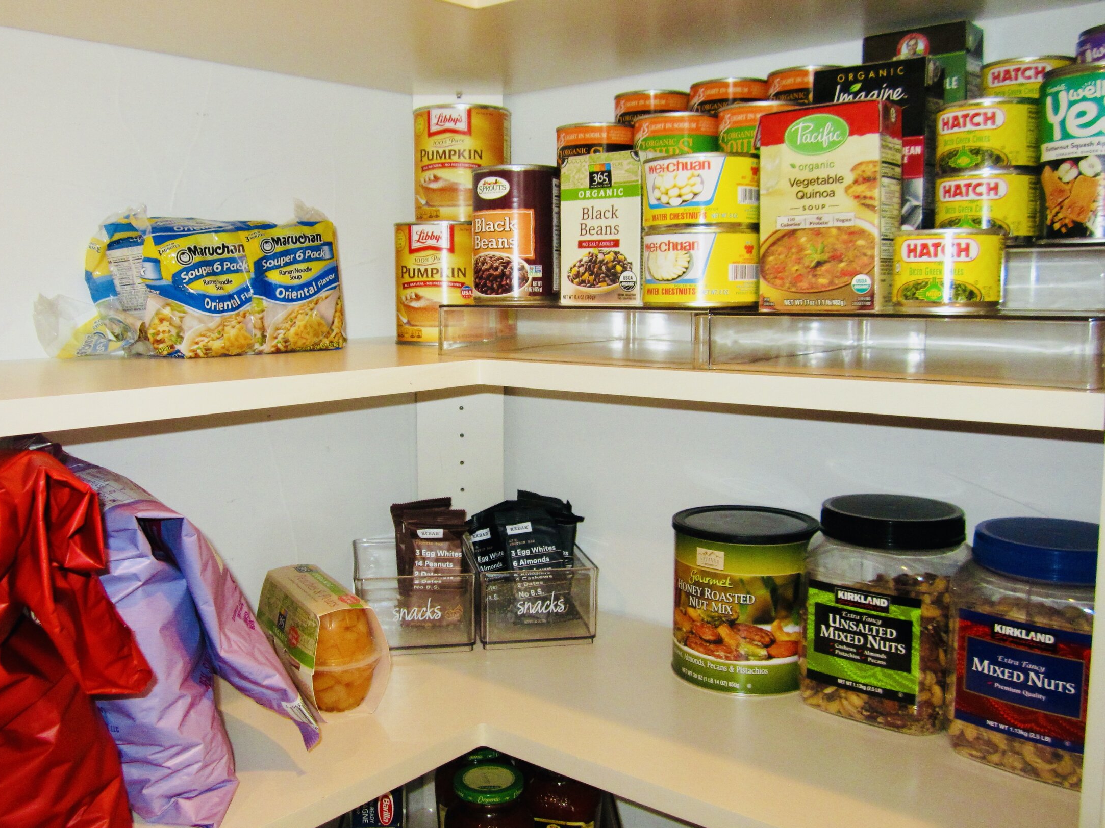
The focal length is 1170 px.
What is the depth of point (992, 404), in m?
0.70
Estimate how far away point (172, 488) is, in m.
1.00
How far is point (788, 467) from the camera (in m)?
1.03
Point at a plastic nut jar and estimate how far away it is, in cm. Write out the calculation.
Location: (1026, 647)
Opposite edges: (1021, 774), (1031, 517)
Span in pixels = √((1031 − 1021)² + (774 − 517)²) = 257 px
True span ≈ 17.5 cm
Distance = focal length × true span ÷ span in pixels = 1170 × 17.5 ÷ 257 = 79.7 cm
